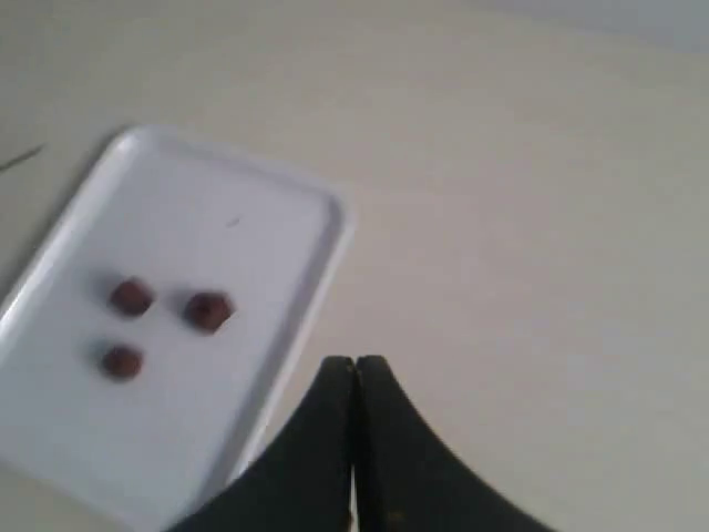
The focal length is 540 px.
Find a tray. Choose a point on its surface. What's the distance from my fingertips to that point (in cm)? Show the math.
Where the fingertips would meet: at (350, 389), depth ~ 12.0 cm
Tray: at (181, 215), depth ~ 40.1 cm
Forward = object depth - fingertip depth = 40.1 - 12.0 = 28.1 cm
Right of the fingertips ~ -12.5 cm
Down from the fingertips ~ -5.3 cm
Straight-line distance = sqrt(forward**2 + right**2 + down**2) = sqrt(28.1**2 + (-12.5)**2 + (-5.3)**2) = 31.2 cm
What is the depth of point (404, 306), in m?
0.367
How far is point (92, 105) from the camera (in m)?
0.446
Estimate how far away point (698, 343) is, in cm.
35.0
